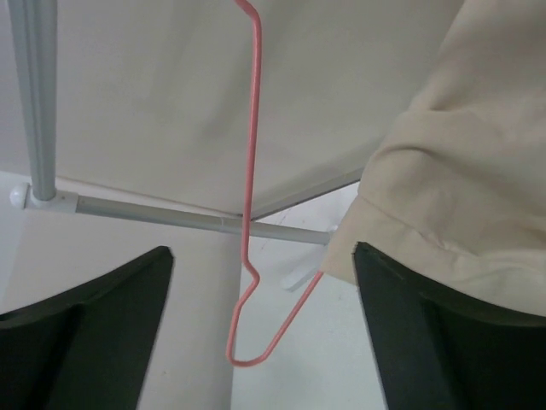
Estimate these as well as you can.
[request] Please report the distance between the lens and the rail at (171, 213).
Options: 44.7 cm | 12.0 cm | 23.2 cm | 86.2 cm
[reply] 44.7 cm
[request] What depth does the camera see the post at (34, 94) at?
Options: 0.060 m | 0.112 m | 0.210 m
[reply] 0.210 m
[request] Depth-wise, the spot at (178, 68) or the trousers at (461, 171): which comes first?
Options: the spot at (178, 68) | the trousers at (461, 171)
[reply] the trousers at (461, 171)
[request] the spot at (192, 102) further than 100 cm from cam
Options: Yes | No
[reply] No
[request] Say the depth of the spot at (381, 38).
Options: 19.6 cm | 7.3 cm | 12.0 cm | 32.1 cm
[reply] 32.1 cm
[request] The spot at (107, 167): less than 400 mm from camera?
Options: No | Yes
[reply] No
